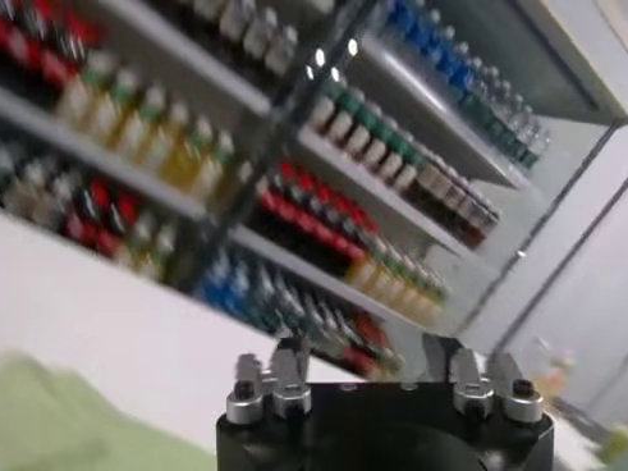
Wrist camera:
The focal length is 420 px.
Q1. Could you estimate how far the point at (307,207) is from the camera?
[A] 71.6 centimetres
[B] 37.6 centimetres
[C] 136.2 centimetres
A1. C

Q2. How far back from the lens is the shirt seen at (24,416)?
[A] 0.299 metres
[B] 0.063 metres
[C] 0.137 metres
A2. A

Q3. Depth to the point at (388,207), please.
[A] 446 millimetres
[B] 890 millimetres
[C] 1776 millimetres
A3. C

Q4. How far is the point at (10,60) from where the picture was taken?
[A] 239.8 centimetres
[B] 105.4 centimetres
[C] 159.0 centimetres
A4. B

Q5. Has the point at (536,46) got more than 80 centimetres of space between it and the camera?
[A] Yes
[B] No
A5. A

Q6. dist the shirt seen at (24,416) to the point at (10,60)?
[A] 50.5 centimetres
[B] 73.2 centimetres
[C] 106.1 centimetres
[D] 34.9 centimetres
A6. C

